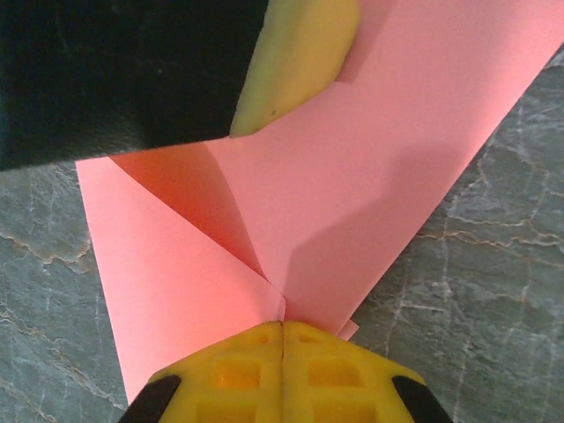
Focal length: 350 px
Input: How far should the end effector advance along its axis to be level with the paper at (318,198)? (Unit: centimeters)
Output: about 1.1 centimetres
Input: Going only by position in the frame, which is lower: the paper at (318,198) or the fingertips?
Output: the fingertips
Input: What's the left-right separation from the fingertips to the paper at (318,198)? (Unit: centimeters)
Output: 0.8 centimetres to the right
